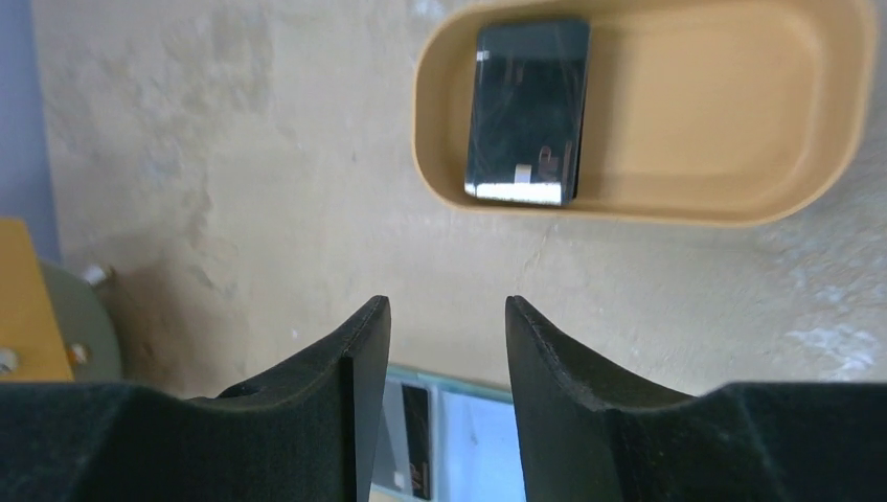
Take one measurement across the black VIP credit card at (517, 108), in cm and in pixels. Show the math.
Real span ≈ 5.7 cm
Edge pixels: (472, 104), (582, 114)
Span in the image = sqrt((582 - 472)^2 + (114 - 104)^2) = 110 px
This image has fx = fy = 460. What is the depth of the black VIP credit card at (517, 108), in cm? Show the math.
Distance from the camera = focal length * real span / span in the image = 460 * 5.7 / 110 = 23.8 cm
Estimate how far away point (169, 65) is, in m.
0.407
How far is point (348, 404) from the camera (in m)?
0.088
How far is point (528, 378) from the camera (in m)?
0.106
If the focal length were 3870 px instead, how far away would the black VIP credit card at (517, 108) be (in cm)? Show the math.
Distance from the camera = focal length * real span / span in the image = 3870 * 5.7 / 110 = 200.5 cm
